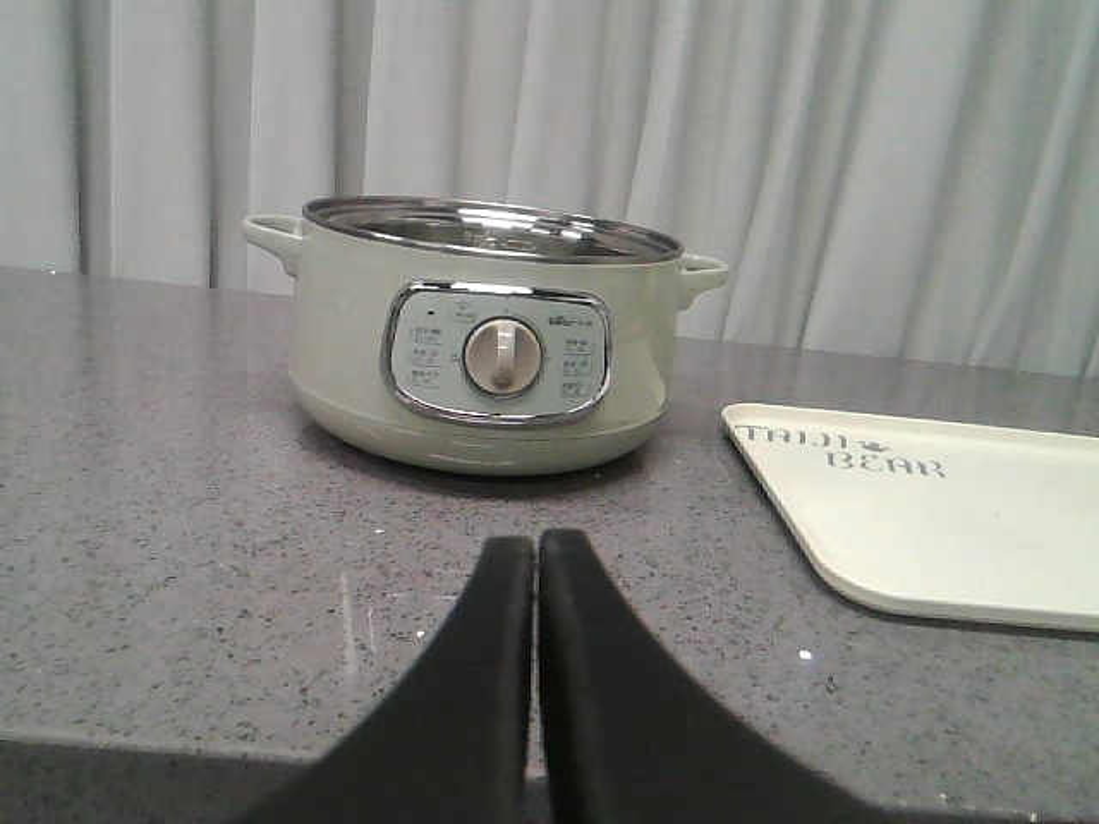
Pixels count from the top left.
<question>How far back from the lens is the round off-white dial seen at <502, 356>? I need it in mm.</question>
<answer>The depth is 419 millimetres.</answer>
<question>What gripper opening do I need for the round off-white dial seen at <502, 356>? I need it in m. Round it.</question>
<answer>Somewhere near 0.04 metres.</answer>
